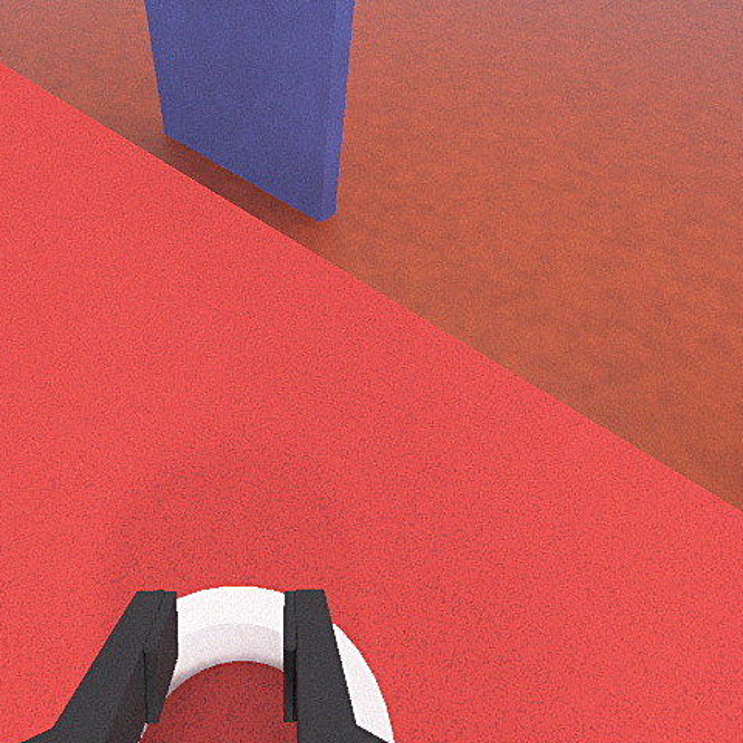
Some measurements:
How far left/right, up/down and in/out from the fingertips is the point at (619, 661)?
A) 147 mm left; 94 mm down; 122 mm forward
B) 147 mm left; 94 mm up; 122 mm forward
C) 147 mm right; 94 mm down; 122 mm forward
D) 147 mm right; 94 mm up; 122 mm forward
Answer: C
Does reaching the point at (225, 720) mean moving the hand left or right?
A) right
B) left
Answer: B
With 90 mm more along my pointing direction, would I still be short of the point at (319, 434)?
A) Yes
B) No
Answer: A
